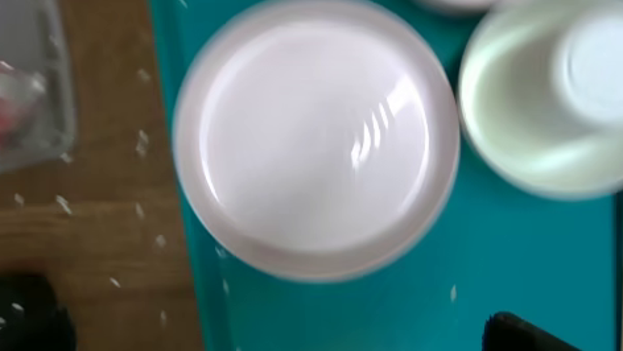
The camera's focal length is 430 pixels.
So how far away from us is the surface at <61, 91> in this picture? 31cm
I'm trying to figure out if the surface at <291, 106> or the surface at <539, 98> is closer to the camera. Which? the surface at <539, 98>
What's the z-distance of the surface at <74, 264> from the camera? 32cm
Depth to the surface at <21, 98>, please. 30cm
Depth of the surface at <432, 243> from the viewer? 30cm
